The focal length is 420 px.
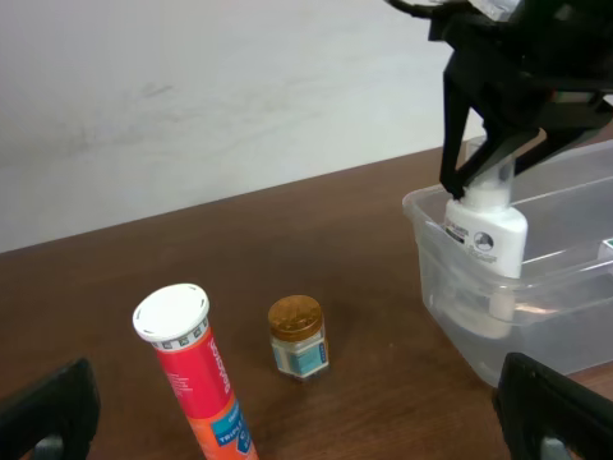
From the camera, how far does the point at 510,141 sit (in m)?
0.23

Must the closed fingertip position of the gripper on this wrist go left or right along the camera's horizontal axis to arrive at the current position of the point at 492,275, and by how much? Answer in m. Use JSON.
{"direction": "right", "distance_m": 0.104}

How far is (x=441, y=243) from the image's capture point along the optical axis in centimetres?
27.0

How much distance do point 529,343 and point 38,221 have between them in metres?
0.61

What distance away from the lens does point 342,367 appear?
1.025ft

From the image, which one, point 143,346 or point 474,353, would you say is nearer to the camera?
point 474,353

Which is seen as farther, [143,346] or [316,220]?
[316,220]

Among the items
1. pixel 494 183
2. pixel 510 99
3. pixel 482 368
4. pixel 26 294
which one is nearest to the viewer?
pixel 510 99

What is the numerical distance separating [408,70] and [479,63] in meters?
0.41

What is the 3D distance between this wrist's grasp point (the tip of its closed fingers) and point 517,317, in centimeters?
17.9

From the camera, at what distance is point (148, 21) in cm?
50.0

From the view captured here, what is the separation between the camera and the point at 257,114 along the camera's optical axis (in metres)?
0.58

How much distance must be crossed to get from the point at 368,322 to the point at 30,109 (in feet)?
1.60

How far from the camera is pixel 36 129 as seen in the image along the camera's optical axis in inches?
20.63

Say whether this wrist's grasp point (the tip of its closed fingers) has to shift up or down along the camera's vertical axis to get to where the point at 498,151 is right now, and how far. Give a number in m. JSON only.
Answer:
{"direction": "up", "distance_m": 0.078}

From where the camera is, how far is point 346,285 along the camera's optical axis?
0.40m

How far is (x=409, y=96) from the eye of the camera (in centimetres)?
62.1

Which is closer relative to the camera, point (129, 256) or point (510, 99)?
point (510, 99)

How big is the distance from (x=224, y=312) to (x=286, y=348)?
116 mm

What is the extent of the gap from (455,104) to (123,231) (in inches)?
19.12

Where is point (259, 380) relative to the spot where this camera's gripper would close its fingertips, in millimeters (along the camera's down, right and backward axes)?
(80, -33, -219)

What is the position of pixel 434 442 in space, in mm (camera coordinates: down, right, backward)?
(129, 78, -251)

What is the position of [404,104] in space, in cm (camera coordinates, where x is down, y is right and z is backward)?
(-18.9, 14.6, -62.4)

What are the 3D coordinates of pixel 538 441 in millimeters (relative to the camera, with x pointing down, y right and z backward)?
(42, 46, -82)

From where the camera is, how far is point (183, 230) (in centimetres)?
55.3

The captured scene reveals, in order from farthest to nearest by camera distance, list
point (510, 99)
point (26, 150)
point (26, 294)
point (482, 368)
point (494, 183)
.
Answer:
point (26, 150) → point (26, 294) → point (482, 368) → point (494, 183) → point (510, 99)

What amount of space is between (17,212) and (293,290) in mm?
428
